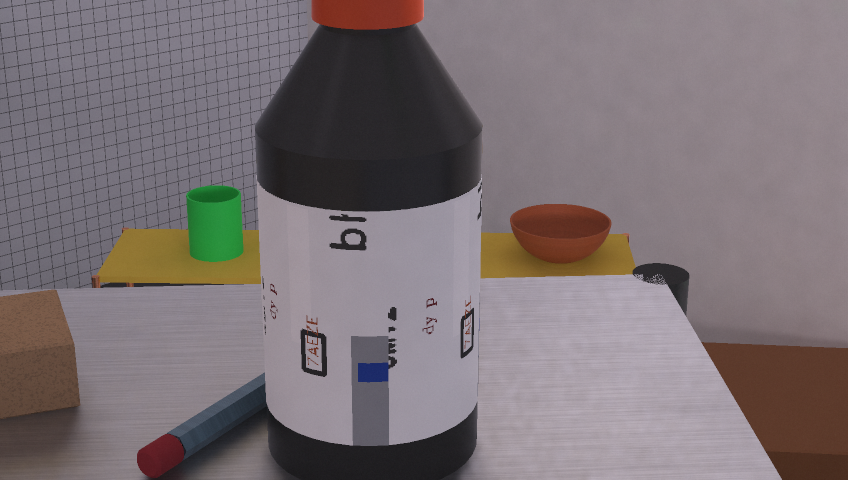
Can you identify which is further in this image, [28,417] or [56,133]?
[56,133]

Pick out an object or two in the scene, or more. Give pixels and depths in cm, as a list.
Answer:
- bottle (370, 252): 36.6 cm

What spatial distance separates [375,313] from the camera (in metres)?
0.372

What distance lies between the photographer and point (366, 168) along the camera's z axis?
0.357m

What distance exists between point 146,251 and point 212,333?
1730 mm

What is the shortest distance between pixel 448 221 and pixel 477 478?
7.9cm

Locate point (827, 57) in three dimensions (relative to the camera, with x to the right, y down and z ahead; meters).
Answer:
(0.915, -0.414, 3.173)

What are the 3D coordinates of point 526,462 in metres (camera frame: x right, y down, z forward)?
(0.030, 0.065, 0.408)

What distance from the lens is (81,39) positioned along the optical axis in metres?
3.961

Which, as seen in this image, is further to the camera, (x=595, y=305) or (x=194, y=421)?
(x=595, y=305)

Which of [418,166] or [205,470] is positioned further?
[205,470]

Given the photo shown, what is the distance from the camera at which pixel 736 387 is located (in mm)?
3006

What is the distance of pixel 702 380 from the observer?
45.7 centimetres

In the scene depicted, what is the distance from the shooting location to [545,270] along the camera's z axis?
2.115 m

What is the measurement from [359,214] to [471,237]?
0.037m

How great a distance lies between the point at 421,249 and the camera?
1.212 ft

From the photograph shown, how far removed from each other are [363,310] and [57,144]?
378.1 centimetres

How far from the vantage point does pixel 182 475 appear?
1.315 feet
